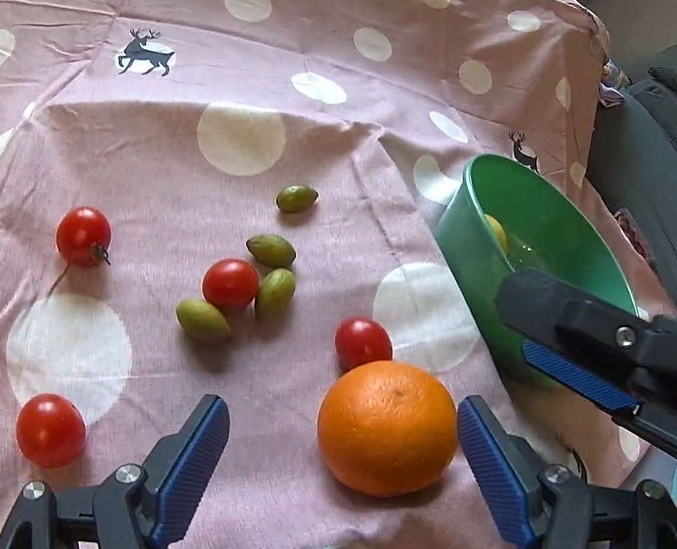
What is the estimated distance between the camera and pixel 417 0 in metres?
0.49

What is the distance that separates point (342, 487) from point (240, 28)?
1.609 ft

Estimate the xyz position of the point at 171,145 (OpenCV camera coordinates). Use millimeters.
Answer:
(-114, -90, 220)

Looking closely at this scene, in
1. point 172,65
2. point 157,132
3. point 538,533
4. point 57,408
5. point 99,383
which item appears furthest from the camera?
point 172,65

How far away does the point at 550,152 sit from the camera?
56.7 centimetres

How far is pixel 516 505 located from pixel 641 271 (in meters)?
0.71

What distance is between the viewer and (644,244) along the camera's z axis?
0.53 metres

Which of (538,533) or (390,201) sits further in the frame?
(390,201)

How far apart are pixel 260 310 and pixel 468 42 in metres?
0.64

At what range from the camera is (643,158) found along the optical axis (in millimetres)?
592

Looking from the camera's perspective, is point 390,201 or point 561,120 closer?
point 390,201

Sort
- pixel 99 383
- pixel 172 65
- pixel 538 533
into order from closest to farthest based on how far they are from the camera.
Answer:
1. pixel 538 533
2. pixel 99 383
3. pixel 172 65

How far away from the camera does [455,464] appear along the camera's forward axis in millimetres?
161

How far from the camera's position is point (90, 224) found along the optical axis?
0.15m

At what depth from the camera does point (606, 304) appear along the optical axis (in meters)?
0.07

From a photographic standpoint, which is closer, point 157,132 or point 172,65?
point 157,132

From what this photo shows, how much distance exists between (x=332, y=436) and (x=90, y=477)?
107 mm

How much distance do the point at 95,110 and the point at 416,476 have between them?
0.29 meters

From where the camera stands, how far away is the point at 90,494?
2.39 inches

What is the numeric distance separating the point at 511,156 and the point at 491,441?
0.59 metres

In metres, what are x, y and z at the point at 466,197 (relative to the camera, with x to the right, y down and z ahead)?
(0.083, -0.051, 0.222)

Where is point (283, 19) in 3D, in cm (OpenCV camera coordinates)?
(-7.8, -35.6, 40.9)

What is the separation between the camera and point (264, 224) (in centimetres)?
23.1
